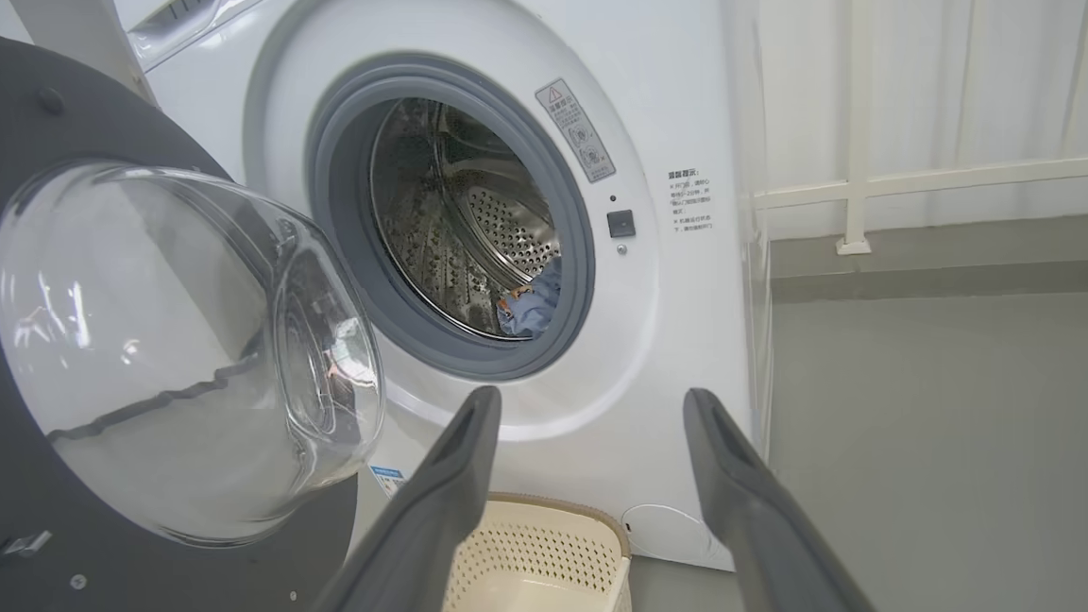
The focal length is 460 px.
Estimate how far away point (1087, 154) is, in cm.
90.4
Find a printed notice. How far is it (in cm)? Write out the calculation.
Position in the image: (555, 97)
Edge pixels: (548, 85), (606, 177)
Size in pixels = √((606 − 548)² + (177 − 85)²) = 109 px
True size ≈ 8.1 cm
Depth = focal length × true size ÷ size in pixels = 460 × 8.1 ÷ 109 = 34.2 cm
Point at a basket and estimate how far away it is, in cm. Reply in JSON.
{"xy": [535, 610], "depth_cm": 61.8}
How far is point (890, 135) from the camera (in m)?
1.050
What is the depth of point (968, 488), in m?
0.606
